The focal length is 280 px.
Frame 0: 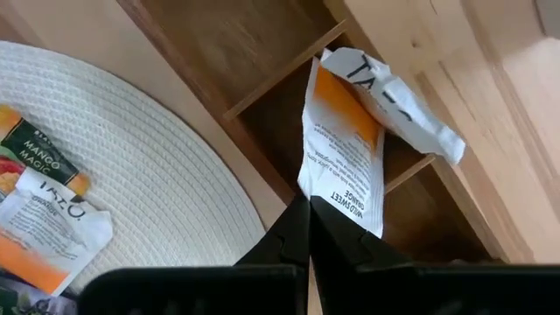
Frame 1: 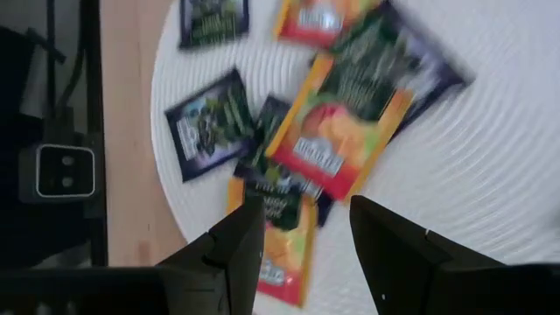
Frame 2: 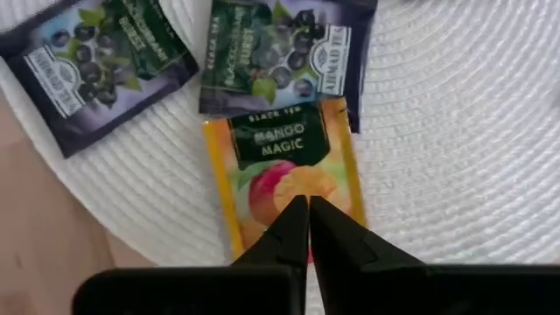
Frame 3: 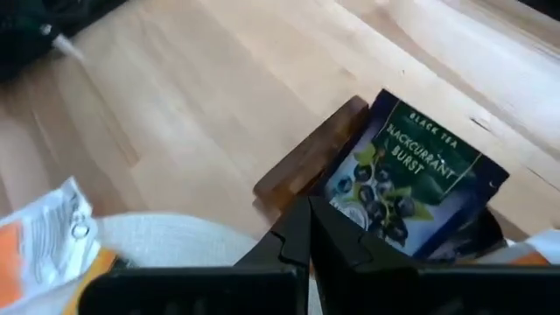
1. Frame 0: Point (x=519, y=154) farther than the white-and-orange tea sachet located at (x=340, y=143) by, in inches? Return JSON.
{"answer_in": 2.7}
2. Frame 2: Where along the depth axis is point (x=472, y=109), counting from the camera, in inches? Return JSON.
{"answer_in": 5.5}
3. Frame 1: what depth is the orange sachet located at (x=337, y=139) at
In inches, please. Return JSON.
{"answer_in": 7.0}
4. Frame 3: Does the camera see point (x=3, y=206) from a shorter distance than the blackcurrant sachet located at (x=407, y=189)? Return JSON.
{"answer": false}
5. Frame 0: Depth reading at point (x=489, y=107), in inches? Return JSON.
{"answer_in": 7.2}
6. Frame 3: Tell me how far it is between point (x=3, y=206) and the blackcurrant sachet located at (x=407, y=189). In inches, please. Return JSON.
{"answer_in": 11.3}
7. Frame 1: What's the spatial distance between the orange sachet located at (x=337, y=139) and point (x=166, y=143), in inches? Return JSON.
{"answer_in": 5.7}
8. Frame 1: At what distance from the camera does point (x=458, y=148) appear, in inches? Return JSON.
{"answer_in": 6.4}
